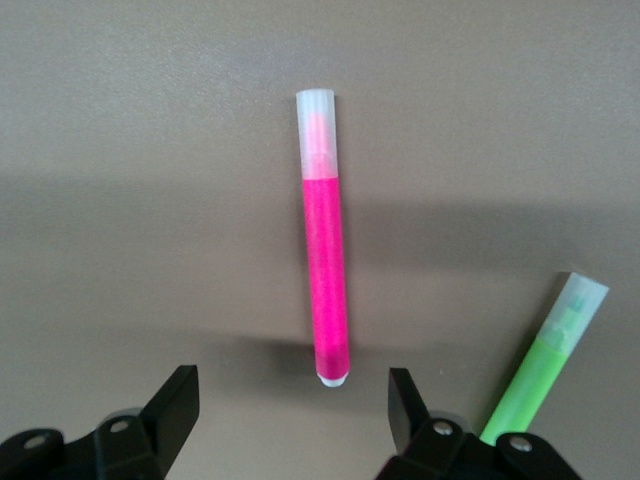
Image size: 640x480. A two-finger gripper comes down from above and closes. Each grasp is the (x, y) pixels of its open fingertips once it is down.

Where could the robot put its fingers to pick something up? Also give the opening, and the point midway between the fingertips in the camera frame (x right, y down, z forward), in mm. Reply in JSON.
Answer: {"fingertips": [[283, 250], [367, 246]], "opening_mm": 38, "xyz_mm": [1, 3, 173]}

